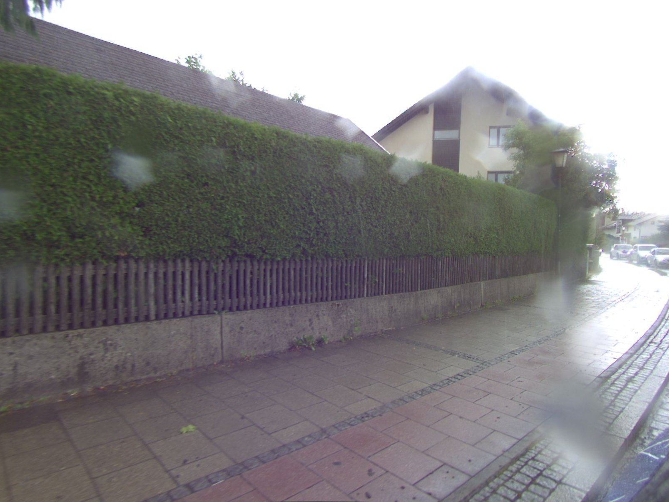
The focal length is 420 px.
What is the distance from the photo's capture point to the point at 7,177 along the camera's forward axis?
3.09 meters

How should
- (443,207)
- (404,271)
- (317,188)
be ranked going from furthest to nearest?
(443,207) → (404,271) → (317,188)

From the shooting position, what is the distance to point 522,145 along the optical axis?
16.2 meters

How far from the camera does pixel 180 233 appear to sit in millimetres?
4001

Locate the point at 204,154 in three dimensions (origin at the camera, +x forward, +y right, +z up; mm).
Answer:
(4139, -1311, 937)

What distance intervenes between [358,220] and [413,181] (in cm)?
151

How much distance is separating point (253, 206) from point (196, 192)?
663 millimetres

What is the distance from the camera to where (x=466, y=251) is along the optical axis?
324 inches

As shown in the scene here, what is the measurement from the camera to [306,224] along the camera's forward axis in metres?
5.13

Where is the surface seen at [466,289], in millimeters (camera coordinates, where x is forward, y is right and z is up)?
(8232, 2581, -719)

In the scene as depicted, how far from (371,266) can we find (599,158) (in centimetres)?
1355

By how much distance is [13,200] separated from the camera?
121 inches

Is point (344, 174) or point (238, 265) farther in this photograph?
point (344, 174)

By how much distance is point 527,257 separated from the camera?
11.1 metres

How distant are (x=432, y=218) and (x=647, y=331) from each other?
377 cm

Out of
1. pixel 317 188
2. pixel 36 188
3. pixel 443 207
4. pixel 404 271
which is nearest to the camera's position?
pixel 36 188

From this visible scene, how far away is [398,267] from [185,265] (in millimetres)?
3501

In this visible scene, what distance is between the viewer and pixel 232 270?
14.8 feet

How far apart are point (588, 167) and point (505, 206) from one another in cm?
752

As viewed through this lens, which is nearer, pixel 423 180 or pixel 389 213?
pixel 389 213

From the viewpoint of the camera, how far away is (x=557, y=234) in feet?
44.8

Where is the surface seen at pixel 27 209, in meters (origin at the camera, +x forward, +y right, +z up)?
(3.17, -2.41, 0.31)
